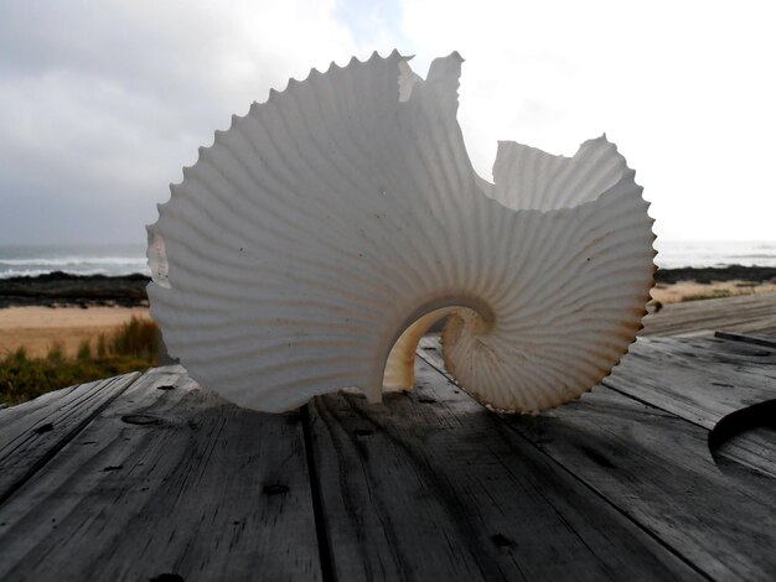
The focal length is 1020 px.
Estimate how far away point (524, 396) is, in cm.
34.9
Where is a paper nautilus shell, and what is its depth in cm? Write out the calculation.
Location: (397, 249)
Opposite edges: (151, 238), (653, 268)
Size in pixels = √((653 - 151)² + (268 - 238)²) = 503 px
Real size ≈ 16.0 cm
Distance = focal length × real size / size in pixels = 1020 × 16.0 / 503 = 32.4 cm
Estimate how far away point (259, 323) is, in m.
0.324
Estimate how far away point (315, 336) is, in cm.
32.4
